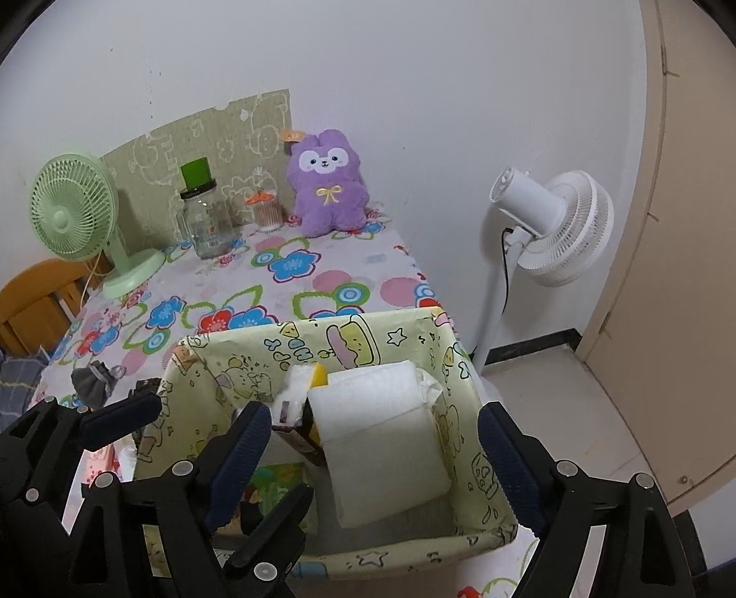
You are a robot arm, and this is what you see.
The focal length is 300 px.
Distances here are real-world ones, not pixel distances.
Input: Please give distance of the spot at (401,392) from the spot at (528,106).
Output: 76.2 cm
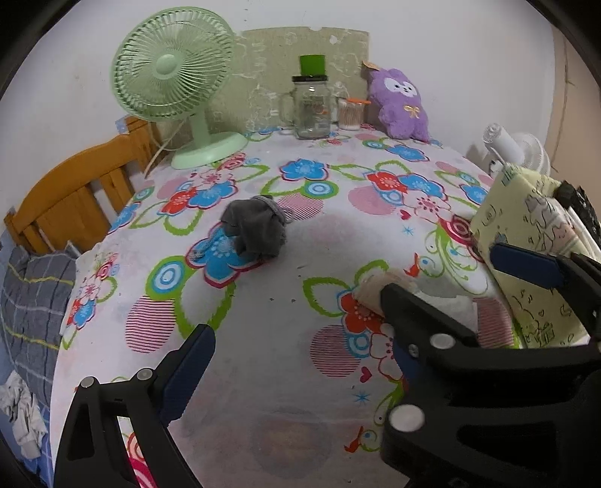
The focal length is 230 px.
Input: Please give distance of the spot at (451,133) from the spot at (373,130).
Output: 36.6 cm
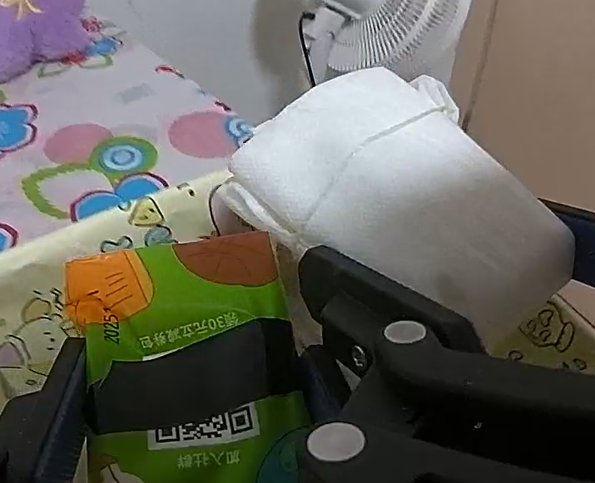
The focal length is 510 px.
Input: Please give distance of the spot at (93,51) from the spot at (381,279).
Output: 47.2 cm
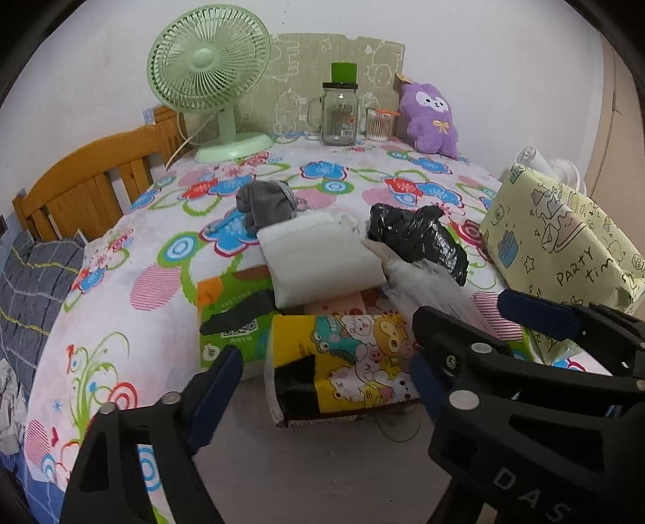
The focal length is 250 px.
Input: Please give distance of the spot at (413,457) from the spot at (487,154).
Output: 88.1 cm
